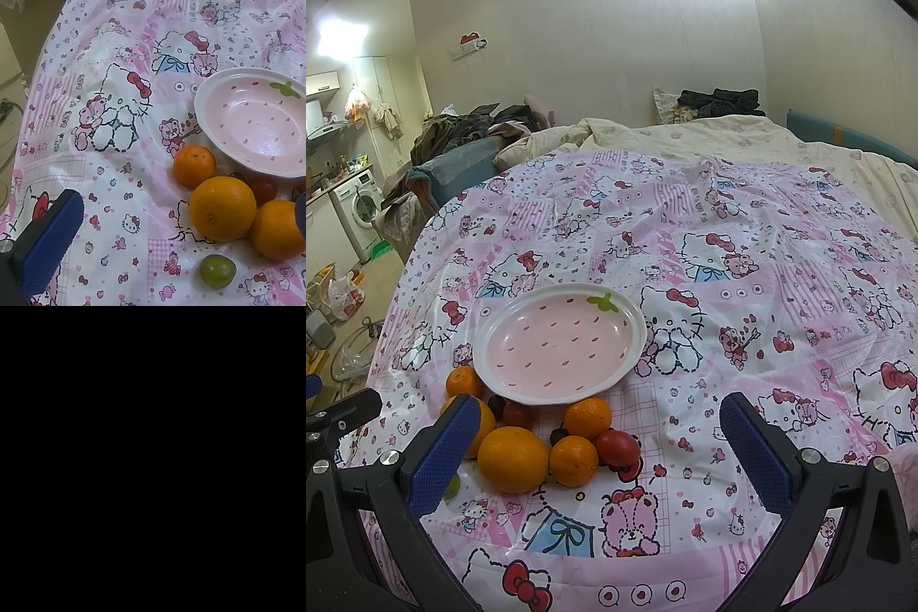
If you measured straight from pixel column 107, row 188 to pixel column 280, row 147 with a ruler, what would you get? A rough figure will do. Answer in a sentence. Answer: I'd say 21 centimetres.
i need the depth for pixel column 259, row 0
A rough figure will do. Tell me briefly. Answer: Roughly 47 centimetres.
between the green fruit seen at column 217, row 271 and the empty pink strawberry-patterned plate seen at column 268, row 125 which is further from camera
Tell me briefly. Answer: the empty pink strawberry-patterned plate
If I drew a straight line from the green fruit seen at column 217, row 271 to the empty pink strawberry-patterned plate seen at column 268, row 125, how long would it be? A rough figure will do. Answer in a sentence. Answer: It's about 21 centimetres.
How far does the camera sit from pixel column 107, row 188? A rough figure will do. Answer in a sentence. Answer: It's 25 centimetres away.
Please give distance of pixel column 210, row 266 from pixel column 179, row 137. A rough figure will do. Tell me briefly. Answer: Estimated: 15 centimetres.
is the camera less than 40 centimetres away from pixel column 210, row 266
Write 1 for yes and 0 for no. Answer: 1
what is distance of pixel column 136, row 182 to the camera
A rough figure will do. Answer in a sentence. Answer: It's about 26 centimetres away.
